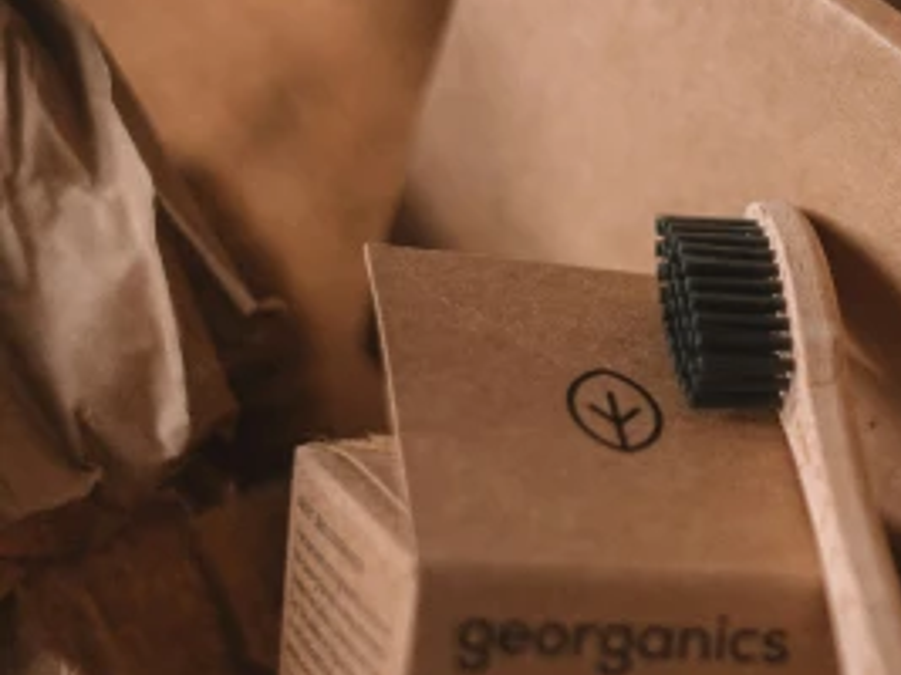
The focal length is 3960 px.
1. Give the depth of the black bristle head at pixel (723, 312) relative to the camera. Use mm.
499 mm.
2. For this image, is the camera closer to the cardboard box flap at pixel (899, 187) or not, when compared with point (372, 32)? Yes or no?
Yes.
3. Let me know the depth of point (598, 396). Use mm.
496 mm.
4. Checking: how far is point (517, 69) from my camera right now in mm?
565 mm.
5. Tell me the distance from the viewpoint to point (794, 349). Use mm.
500 mm.
